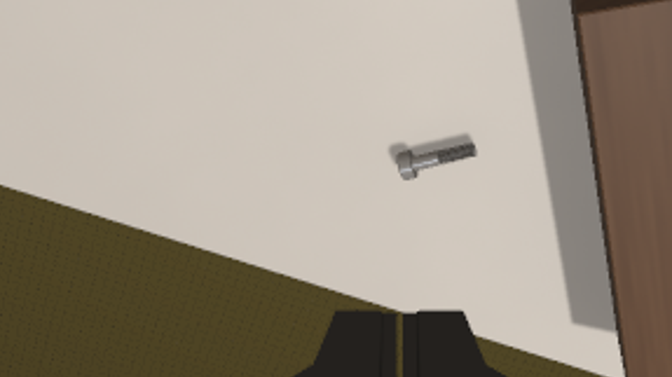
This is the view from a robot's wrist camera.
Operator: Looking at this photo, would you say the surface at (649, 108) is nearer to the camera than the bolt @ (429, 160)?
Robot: yes
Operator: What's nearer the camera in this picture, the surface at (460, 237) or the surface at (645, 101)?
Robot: the surface at (645, 101)
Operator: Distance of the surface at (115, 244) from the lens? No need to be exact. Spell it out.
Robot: one hundred forty-one centimetres
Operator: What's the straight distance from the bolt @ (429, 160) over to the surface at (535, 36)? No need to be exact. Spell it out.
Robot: four centimetres
